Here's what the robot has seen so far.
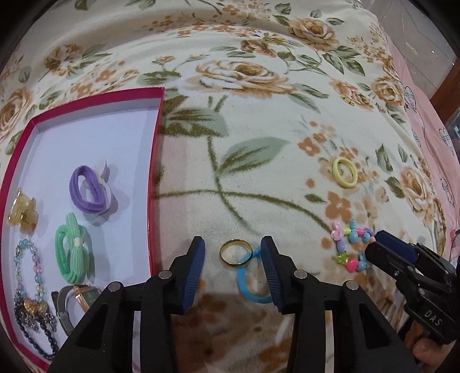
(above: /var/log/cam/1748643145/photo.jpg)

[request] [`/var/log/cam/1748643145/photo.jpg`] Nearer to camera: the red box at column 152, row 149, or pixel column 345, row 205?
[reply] Checking the red box at column 152, row 149 against pixel column 345, row 205, the one with less depth is the red box at column 152, row 149.
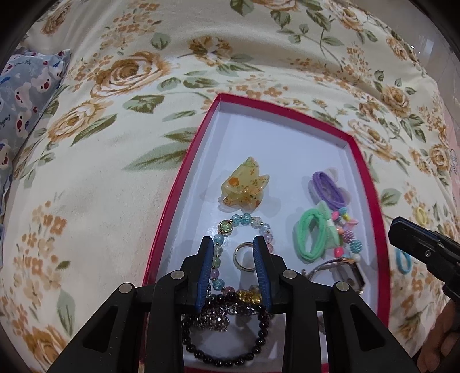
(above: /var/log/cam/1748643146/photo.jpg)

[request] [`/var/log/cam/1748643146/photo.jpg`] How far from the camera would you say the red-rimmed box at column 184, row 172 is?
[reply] From where the picture was taken, the red-rimmed box at column 184, row 172 is about 14.1 centimetres away.
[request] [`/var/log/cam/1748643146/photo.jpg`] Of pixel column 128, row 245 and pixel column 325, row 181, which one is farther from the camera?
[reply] Checking pixel column 325, row 181 against pixel column 128, row 245, the farther from the camera turns out to be pixel column 325, row 181.
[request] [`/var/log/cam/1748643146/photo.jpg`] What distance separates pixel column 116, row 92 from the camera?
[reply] The camera's distance to pixel column 116, row 92 comes out to 25.5 centimetres.
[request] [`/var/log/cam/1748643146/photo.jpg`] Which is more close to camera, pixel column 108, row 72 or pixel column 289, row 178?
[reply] Comparing how far pixel column 108, row 72 and pixel column 289, row 178 are from the camera, the nearer is pixel column 289, row 178.
